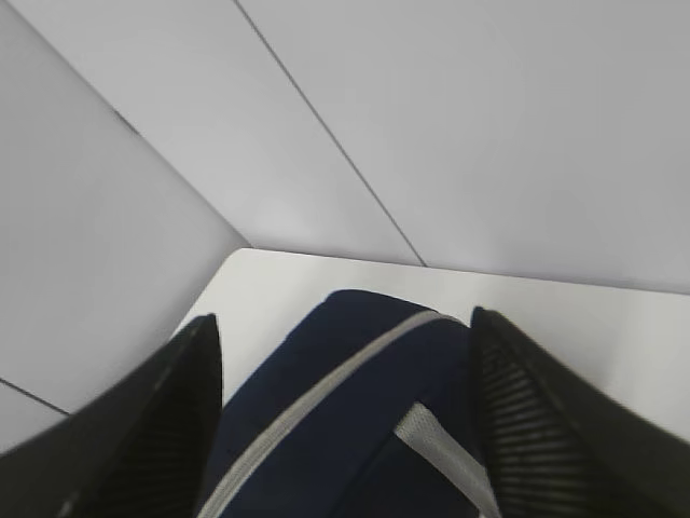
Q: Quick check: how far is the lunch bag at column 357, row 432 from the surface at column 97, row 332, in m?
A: Just about 0.64 m.
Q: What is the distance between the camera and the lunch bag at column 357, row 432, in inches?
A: 11 in or so.
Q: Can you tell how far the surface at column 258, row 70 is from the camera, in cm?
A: 49 cm or so.
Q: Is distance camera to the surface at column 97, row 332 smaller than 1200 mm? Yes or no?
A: yes
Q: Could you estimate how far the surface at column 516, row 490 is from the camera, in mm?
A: Looks like 93 mm.
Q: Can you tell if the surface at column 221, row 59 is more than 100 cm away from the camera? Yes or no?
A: no
